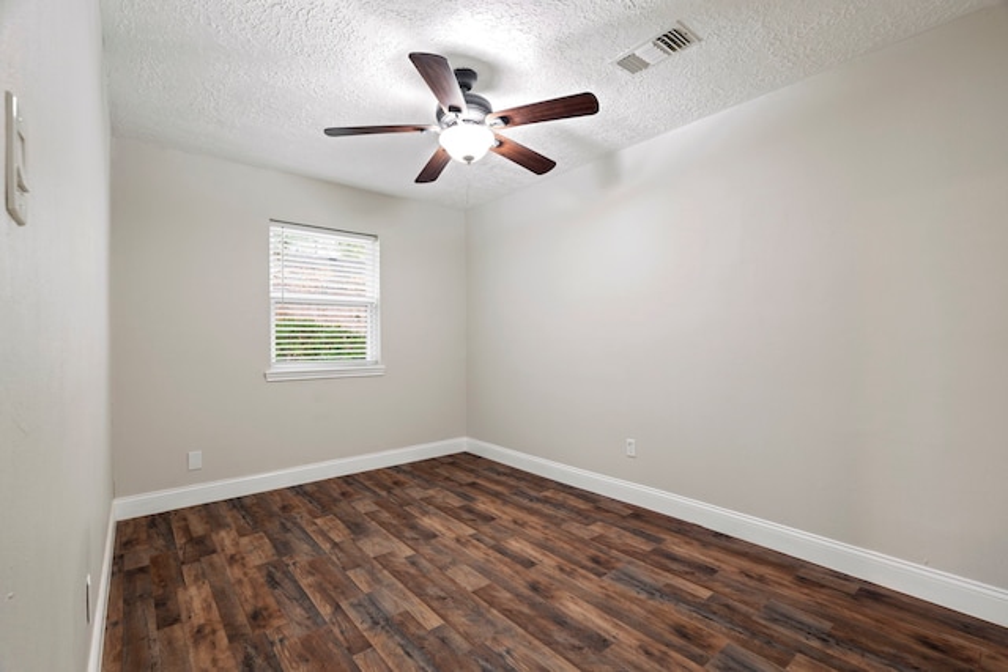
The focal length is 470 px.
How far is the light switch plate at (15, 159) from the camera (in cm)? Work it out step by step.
Opposite edges: (16, 96), (18, 225)
Physical size ≈ 16.1 cm
Size in the image = √((18 - 16)² + (225 - 96)²) = 129 px
Depth = focal length × physical size / size in the image = 470 × 16.1 / 129 = 58.7 cm
